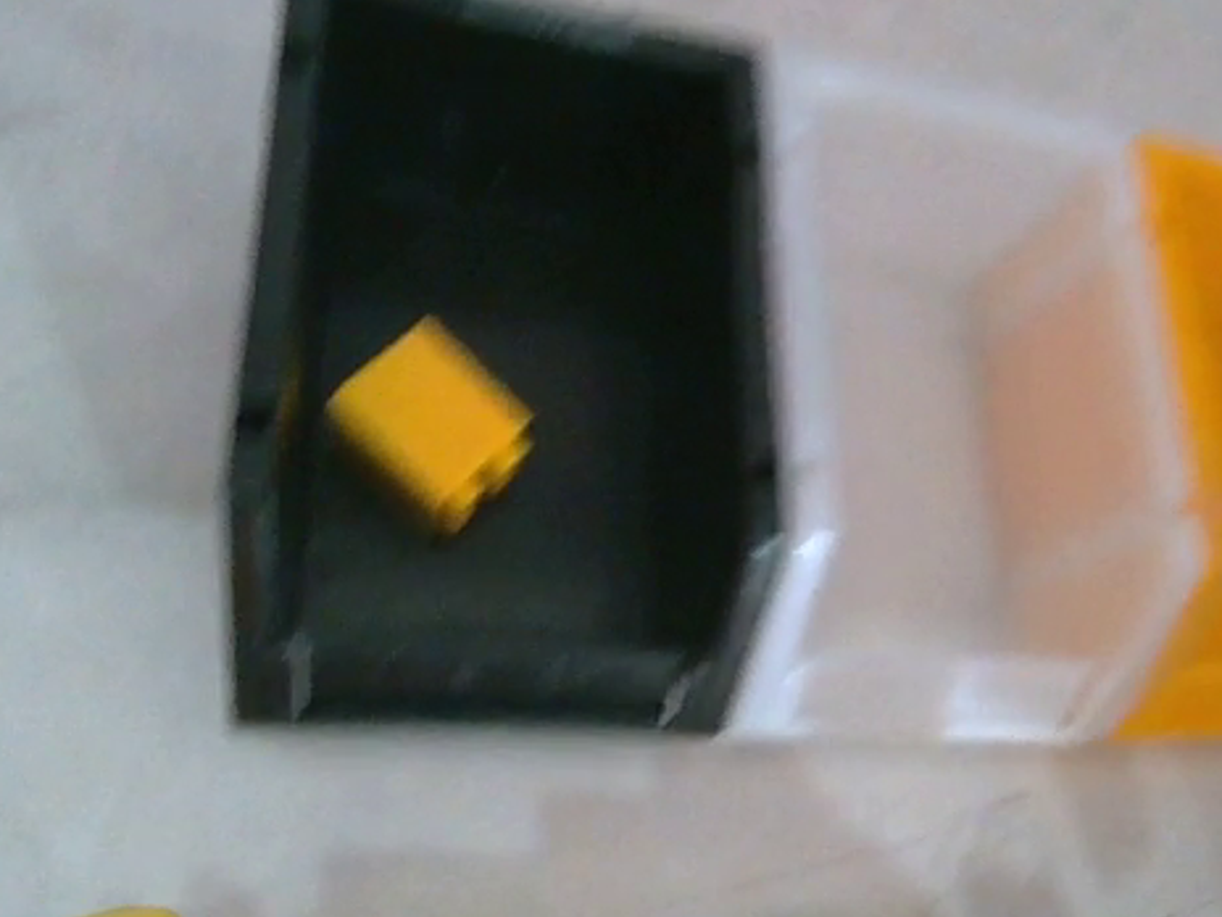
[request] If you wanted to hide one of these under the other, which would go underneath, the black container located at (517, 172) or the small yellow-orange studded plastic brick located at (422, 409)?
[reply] the small yellow-orange studded plastic brick
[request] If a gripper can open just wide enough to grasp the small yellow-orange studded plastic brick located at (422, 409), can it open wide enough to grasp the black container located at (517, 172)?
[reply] no
